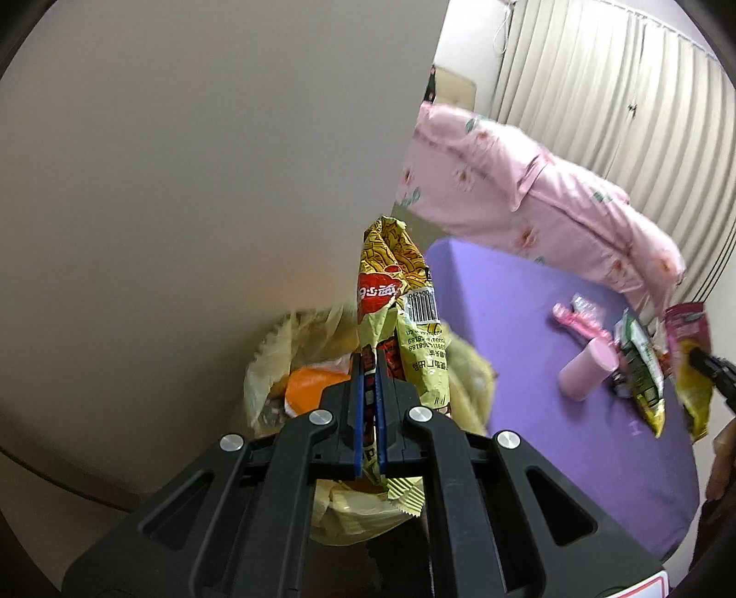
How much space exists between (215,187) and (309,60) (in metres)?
0.10

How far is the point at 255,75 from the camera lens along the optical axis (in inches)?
4.46

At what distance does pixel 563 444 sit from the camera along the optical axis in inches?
8.42

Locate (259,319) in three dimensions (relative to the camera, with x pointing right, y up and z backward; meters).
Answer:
(-0.097, -0.023, -0.247)

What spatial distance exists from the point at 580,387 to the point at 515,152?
704 millimetres

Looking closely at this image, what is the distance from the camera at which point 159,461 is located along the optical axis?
1.039 feet

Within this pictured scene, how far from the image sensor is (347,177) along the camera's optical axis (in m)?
0.20

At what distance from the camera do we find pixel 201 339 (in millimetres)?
220

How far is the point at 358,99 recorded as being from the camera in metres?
0.16

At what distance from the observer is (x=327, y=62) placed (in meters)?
0.13

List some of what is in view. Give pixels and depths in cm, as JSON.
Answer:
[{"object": "yellow bag", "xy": [272, 364], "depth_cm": 23.4}]

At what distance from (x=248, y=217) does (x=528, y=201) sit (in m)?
0.83

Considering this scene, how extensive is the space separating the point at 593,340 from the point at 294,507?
13.66 inches

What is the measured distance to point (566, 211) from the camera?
634 mm

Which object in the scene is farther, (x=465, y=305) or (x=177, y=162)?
(x=465, y=305)

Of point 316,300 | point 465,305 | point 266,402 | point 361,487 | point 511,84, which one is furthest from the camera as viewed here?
point 511,84

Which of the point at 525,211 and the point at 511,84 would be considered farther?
the point at 511,84

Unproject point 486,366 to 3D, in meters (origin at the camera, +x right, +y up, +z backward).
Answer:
(0.119, -0.071, -0.253)
